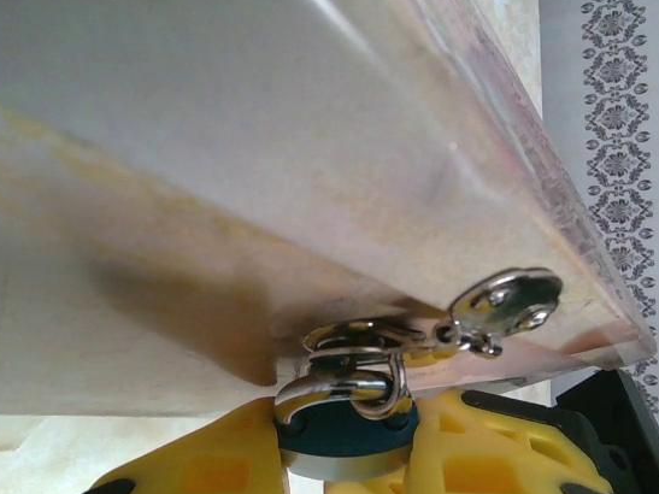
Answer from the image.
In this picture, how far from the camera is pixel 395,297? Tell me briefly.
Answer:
Pixel 395,297 sits about 6.2 cm away.
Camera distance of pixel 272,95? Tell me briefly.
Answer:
3.4 cm from the camera.
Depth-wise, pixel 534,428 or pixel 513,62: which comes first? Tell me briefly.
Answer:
That's pixel 534,428.
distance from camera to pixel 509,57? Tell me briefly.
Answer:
About 48.8 cm from the camera.
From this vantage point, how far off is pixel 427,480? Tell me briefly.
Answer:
Roughly 6.4 cm from the viewpoint.
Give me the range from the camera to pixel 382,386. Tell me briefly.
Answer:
About 7.1 cm from the camera.
